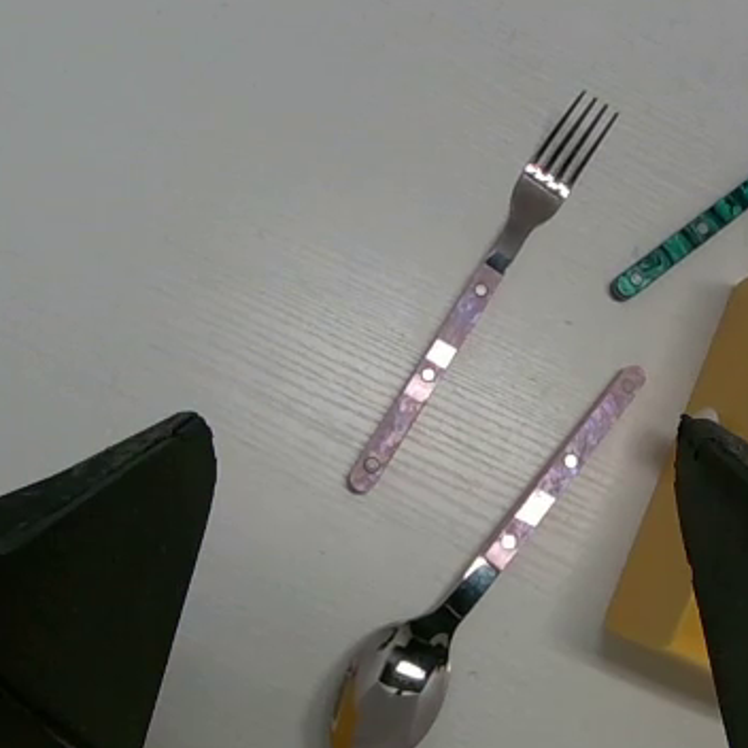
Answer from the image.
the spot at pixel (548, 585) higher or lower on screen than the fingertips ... Lower.
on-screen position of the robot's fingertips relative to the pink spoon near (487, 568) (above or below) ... Above.
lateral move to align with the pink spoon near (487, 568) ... Right: 12 mm.
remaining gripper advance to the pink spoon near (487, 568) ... 69 mm.
